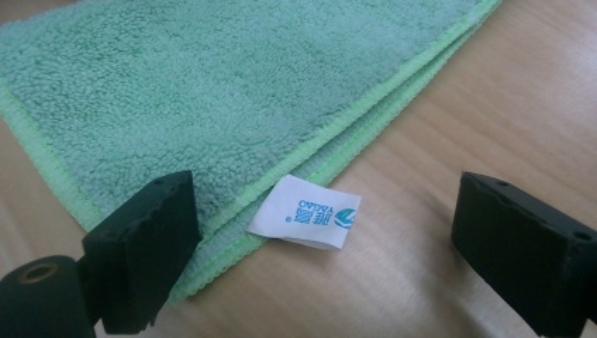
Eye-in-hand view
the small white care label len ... 2.8 cm
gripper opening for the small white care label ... 1.9 cm
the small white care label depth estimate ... 9.9 cm
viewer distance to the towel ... 11.1 cm
